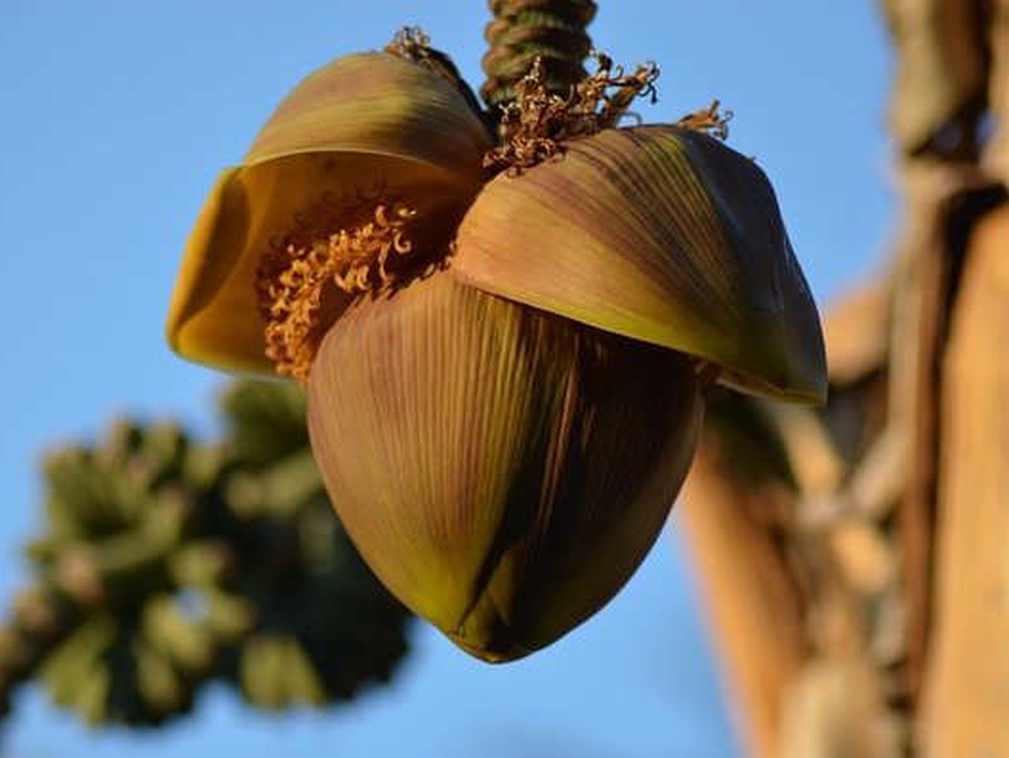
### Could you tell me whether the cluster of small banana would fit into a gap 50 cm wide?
yes

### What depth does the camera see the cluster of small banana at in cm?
Somewhere near 171 cm.

